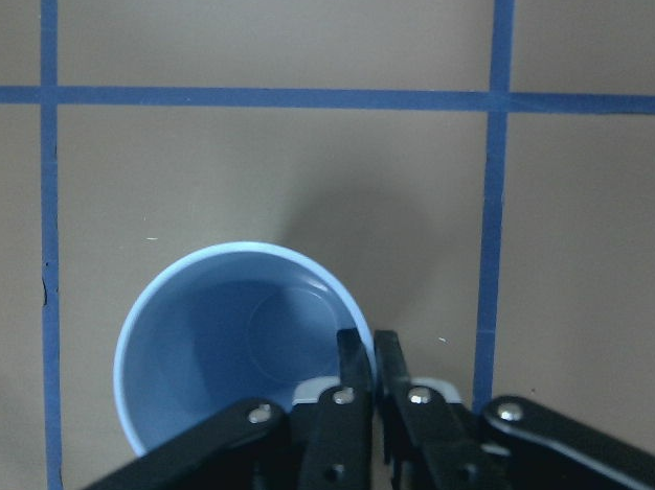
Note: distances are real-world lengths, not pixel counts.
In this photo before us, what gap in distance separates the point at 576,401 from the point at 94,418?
0.263 metres

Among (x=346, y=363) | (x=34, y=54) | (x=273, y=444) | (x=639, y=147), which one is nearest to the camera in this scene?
(x=273, y=444)

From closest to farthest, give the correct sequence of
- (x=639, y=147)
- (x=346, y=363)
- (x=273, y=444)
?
1. (x=273, y=444)
2. (x=346, y=363)
3. (x=639, y=147)

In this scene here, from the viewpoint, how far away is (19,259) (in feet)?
0.908

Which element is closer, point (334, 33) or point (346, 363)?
point (346, 363)

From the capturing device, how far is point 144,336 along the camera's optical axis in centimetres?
16.9

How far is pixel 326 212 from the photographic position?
25.5 centimetres

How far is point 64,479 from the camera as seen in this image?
285mm

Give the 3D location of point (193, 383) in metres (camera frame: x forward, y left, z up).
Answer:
(0.190, 0.052, -0.054)

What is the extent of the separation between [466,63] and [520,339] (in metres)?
0.142

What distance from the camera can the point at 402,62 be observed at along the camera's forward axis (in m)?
0.245

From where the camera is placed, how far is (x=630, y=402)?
9.70 inches

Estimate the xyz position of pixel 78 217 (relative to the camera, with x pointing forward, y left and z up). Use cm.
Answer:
(27.1, 13.7, 1.5)

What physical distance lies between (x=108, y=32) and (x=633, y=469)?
0.288 meters

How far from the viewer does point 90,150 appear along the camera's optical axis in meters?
0.267

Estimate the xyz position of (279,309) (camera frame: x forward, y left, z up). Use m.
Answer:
(0.240, 0.023, -0.032)

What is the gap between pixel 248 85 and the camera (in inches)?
10.01

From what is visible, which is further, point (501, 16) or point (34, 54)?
point (34, 54)

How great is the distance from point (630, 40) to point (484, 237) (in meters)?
0.117

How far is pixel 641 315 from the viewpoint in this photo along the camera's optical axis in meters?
0.242

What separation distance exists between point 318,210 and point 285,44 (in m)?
0.087

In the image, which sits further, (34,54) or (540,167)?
(34,54)

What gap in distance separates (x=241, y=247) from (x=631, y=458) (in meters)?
0.119
